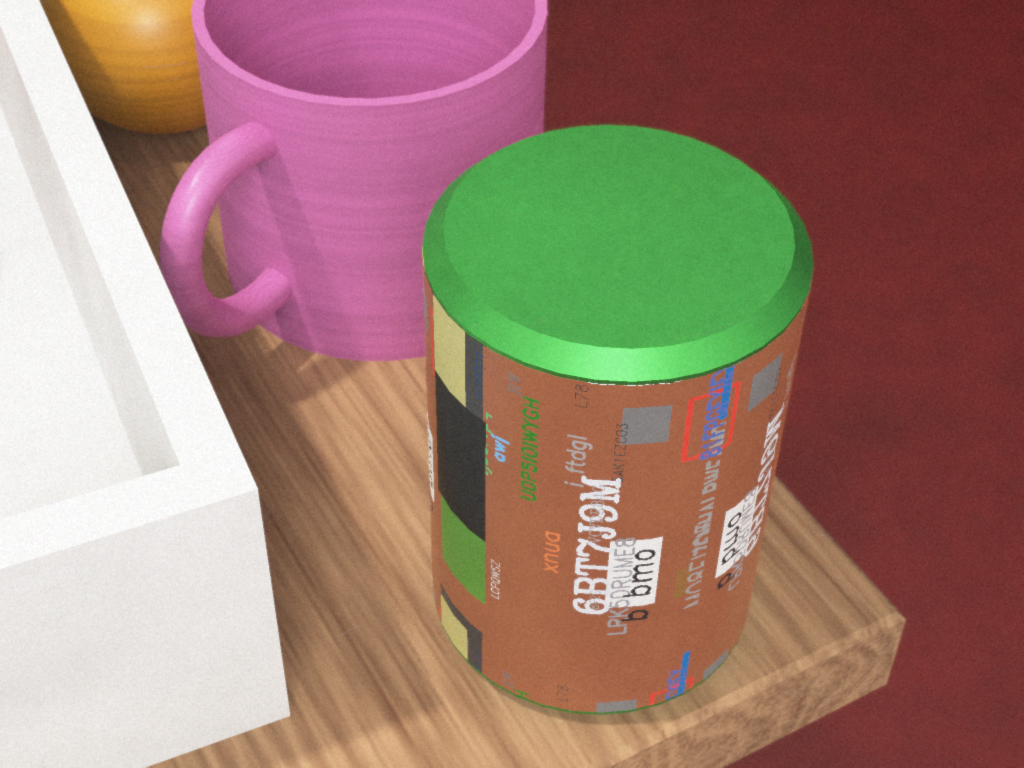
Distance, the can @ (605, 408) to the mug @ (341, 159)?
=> 13.2 cm
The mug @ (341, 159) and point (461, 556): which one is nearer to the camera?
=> point (461, 556)
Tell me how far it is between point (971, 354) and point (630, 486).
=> 131.9 cm
